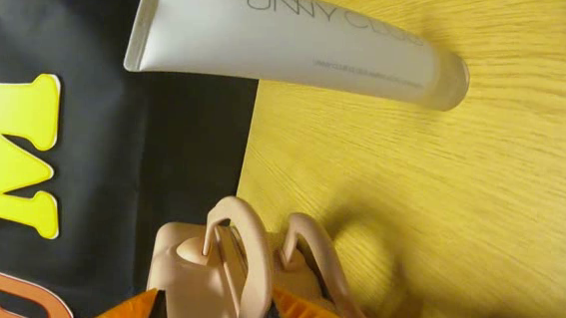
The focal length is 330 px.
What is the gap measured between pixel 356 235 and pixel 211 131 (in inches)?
13.99

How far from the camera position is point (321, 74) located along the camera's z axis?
0.456 ft

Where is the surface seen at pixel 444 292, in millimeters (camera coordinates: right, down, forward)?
(101, 87, 157)

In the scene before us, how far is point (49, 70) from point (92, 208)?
28.9cm

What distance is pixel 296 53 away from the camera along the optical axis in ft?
0.415

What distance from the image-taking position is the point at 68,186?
46.2 centimetres

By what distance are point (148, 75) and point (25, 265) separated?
20.42 inches

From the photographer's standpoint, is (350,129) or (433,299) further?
(350,129)

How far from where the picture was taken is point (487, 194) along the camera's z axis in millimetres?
150

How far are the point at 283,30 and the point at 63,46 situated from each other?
47.5 centimetres

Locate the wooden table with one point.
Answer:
[515,170]

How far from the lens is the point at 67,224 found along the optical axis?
47.6 cm

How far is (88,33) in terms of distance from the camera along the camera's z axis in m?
0.410

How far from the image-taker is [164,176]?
516mm

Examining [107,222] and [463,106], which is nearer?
[463,106]

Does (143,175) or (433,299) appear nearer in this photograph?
(433,299)

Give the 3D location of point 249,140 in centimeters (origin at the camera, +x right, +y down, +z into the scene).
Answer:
(-5.9, -3.8, 55.6)

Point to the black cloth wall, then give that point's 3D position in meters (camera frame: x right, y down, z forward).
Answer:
(86, 90), at (-0.312, -0.129, 0.433)

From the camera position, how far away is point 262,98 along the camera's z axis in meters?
0.518
